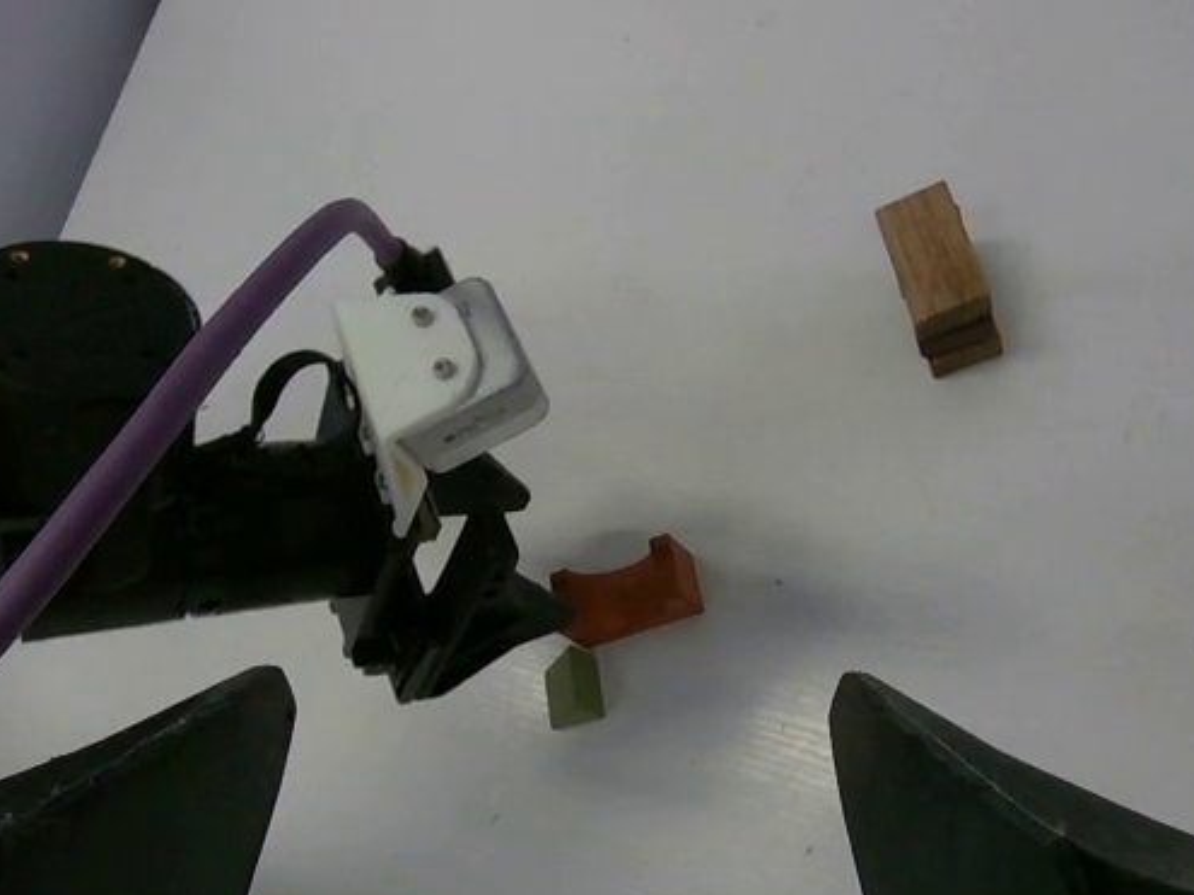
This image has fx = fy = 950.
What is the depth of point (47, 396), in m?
0.21
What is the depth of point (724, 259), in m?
0.47
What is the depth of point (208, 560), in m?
0.29
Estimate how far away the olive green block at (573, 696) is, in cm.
41.9
